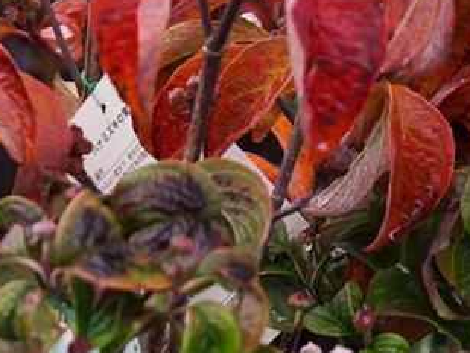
the white plant tag @ x=110, y=137 camera depth (inches) ... 33.0
